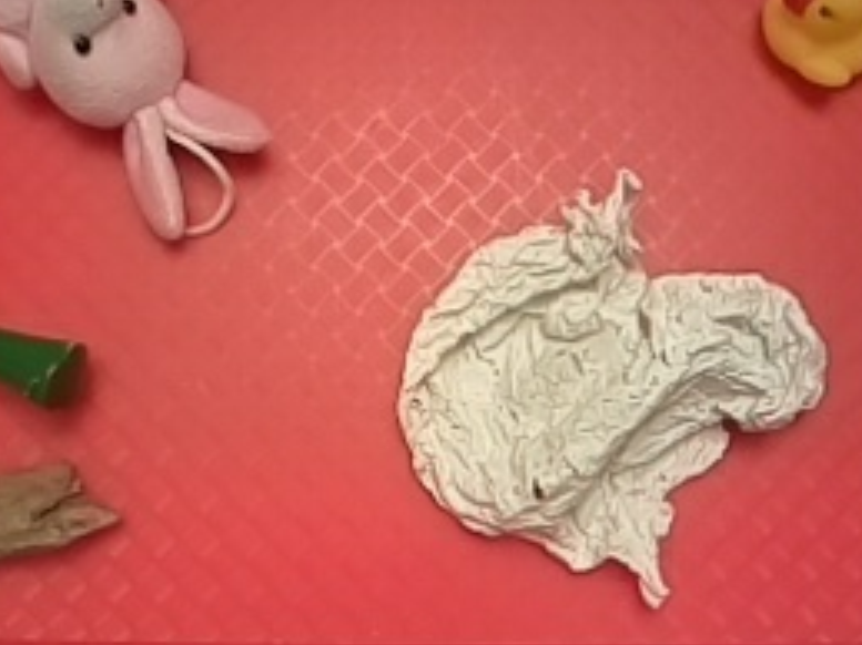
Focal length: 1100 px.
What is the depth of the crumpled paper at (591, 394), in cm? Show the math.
Actual span: about 8.3 cm
Endpoints: (481, 534), (687, 273)
Apparent span = sqrt((687 - 481)^2 + (534 - 273)^2) = 333 px
Distance = focal length * actual span / apparent span = 1100 * 8.3 / 333 = 27.4 cm
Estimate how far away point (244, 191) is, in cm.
29.4
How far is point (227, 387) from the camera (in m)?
0.290
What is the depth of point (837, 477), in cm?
28.1
